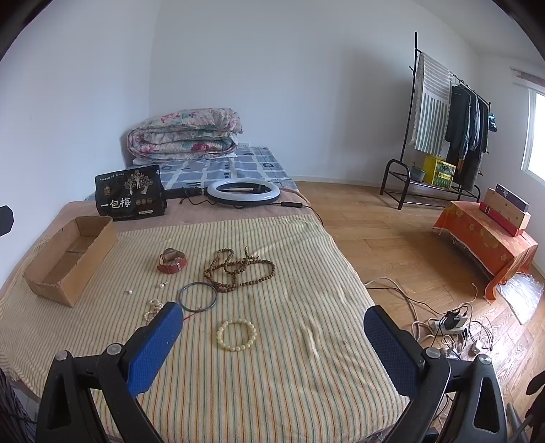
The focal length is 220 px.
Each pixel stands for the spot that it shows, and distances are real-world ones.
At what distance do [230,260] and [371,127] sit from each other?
1995 mm

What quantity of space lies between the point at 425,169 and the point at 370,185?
63.9 centimetres

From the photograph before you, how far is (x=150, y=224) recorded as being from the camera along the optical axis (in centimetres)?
56.2

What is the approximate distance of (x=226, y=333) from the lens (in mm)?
297

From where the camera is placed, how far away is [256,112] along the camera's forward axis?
165.1 cm

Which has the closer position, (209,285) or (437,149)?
(209,285)

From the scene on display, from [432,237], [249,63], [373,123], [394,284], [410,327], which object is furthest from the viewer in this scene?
[373,123]

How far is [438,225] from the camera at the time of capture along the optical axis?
127.5 centimetres

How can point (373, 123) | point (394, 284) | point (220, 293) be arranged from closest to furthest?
point (220, 293), point (394, 284), point (373, 123)

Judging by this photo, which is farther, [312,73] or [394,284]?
[312,73]

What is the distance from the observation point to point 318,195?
173.7 centimetres

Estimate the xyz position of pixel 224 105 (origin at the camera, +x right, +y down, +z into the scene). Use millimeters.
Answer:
(-386, -957, 1577)

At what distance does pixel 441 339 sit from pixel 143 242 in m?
1.030

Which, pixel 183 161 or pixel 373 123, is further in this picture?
pixel 373 123

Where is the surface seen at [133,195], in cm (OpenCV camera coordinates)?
(-42.3, -8.7, 56.7)

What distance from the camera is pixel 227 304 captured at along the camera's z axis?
34.9 cm

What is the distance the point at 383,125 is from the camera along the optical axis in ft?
5.977

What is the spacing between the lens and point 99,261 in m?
0.386

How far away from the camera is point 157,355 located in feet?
0.228

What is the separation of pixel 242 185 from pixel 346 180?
152.6cm

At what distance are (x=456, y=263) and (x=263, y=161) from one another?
1434 millimetres

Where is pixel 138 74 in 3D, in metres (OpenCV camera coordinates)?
(-0.975, -1.116, 1.120)

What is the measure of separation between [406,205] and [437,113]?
97.1cm
